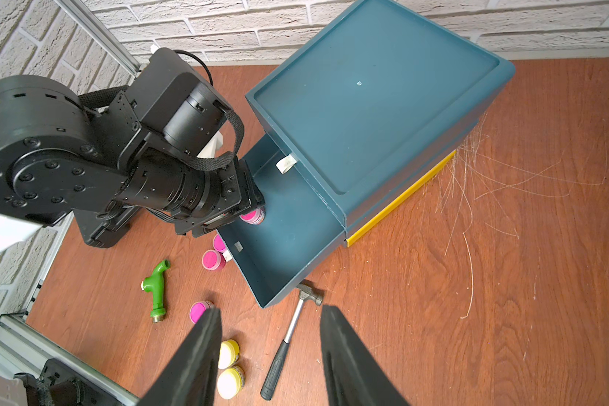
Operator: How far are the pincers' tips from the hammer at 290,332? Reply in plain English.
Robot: The straight-line distance between the gripper tips and the hammer at 290,332 is 348 millimeters.
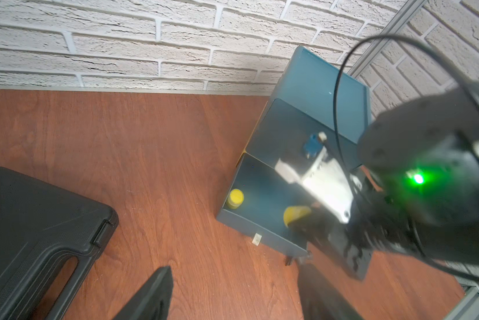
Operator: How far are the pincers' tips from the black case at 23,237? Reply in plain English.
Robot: The straight-line distance between the gripper tips and the black case at 23,237 is 334 millimeters.
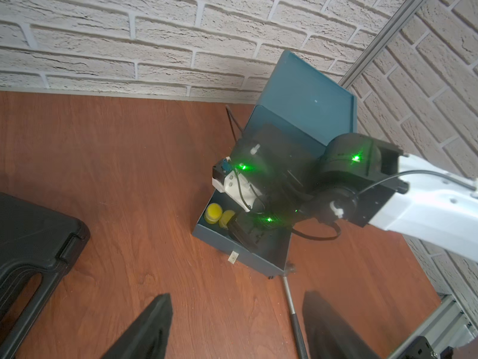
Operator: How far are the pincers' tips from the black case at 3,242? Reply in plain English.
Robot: The straight-line distance between the gripper tips and the black case at 3,242 is 341 millimeters.
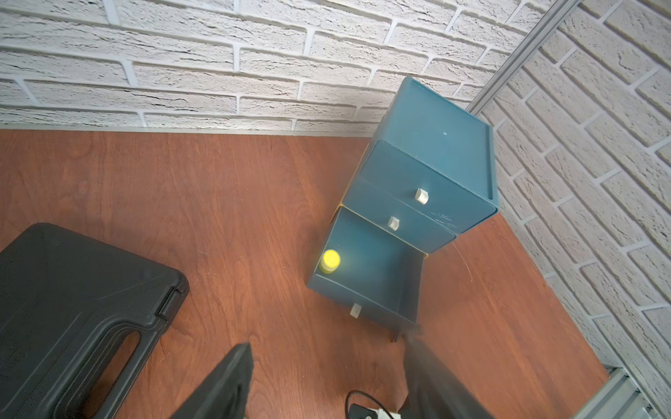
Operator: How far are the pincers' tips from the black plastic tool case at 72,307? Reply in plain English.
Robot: The straight-line distance between the gripper tips and the black plastic tool case at 72,307 is 333 millimeters.
